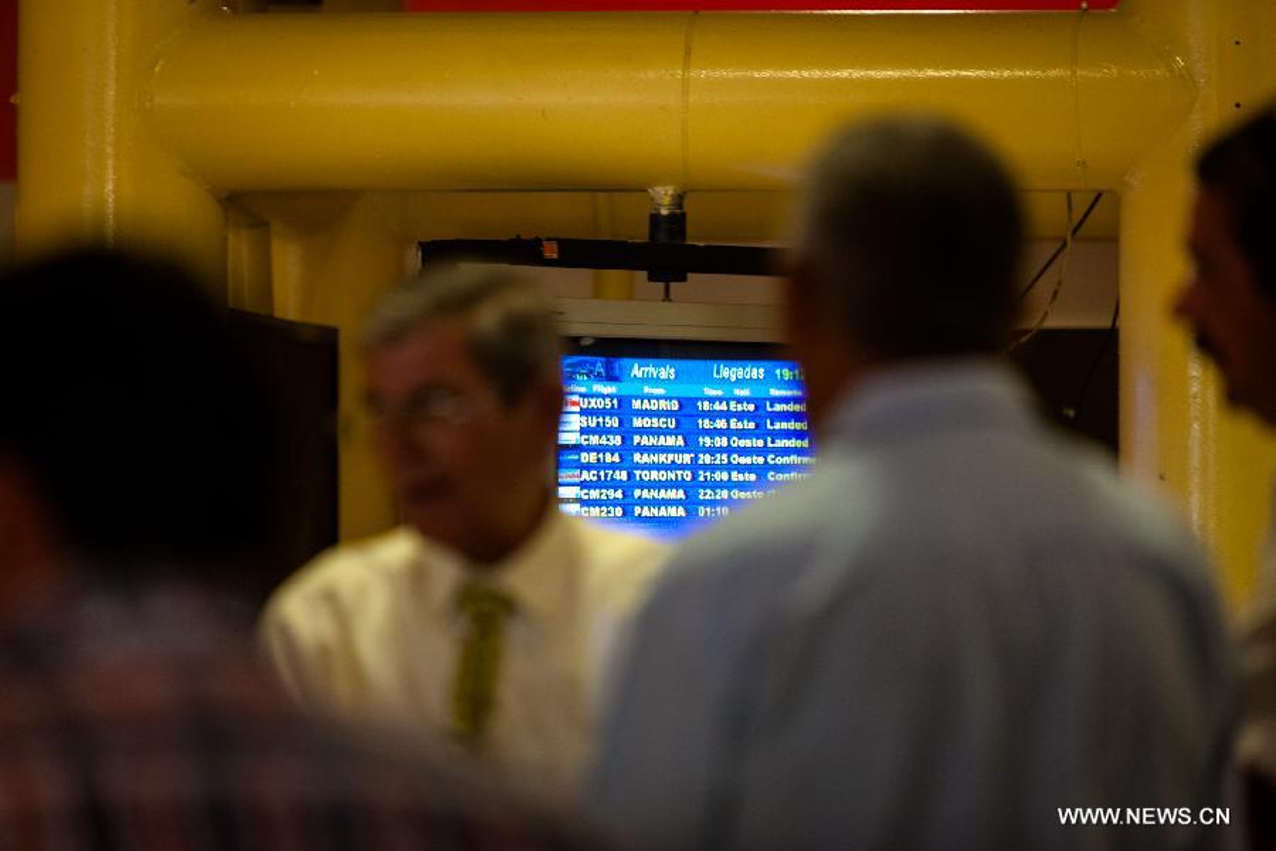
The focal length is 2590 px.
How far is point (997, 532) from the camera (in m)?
2.81
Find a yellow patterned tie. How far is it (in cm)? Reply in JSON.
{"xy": [478, 660], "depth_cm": 359.0}
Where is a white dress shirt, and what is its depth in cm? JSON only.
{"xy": [417, 637], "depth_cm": 365.7}
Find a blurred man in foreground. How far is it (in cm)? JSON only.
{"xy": [467, 548], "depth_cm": 366.9}
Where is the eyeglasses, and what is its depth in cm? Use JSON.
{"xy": [424, 410], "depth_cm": 364.5}
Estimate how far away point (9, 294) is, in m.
2.47
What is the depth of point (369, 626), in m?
3.67
